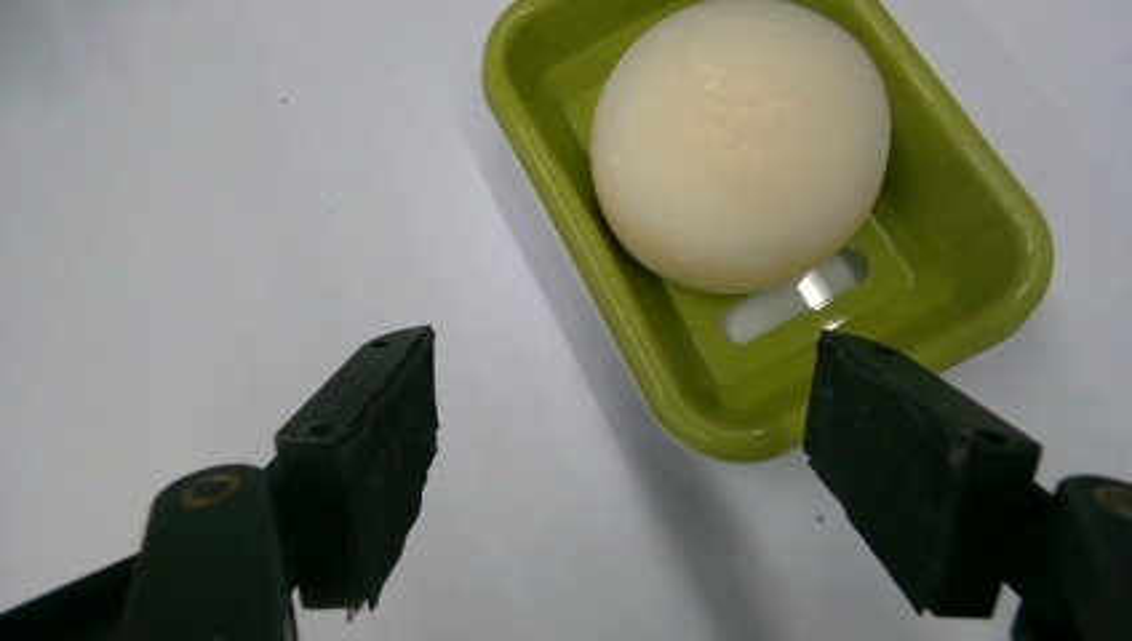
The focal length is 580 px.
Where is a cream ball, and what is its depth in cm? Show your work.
Location: (740, 142)
Edge pixels: (588, 148), (887, 148)
Apparent span = 887 - 588 = 299 px
Actual span ≈ 6.4 cm
Distance = focal length * actual span / apparent span = 580 * 6.4 / 299 = 12.4 cm
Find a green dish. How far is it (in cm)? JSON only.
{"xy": [981, 223], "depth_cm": 13.0}
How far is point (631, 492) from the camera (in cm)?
15.6
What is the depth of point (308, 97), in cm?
19.6
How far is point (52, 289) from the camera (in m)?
0.20
